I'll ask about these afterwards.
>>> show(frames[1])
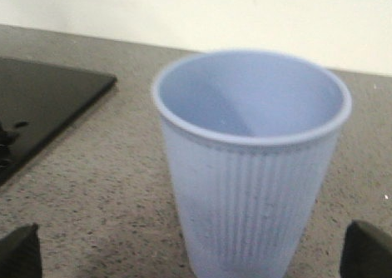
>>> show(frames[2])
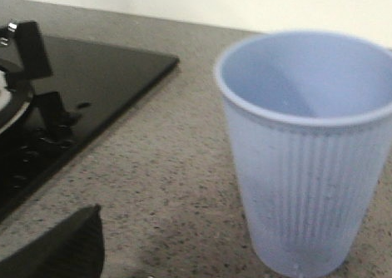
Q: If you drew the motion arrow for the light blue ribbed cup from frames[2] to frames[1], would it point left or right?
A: left
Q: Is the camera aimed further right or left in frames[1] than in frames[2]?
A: right
